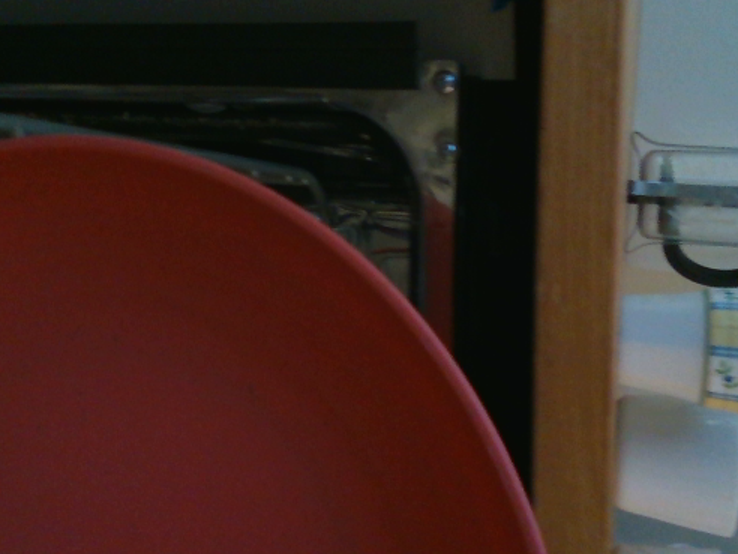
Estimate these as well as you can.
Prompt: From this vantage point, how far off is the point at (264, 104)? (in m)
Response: About 0.368 meters from the camera.

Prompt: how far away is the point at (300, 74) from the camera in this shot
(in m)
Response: 0.360 meters from the camera.

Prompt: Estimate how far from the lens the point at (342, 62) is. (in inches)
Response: 14.0 inches from the camera.

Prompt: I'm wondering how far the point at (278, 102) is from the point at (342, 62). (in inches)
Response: The distance is about 1.2 inches.

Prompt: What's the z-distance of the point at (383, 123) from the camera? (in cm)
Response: Close to 35.8 centimeters.

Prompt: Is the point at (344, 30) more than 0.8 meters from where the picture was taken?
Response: no

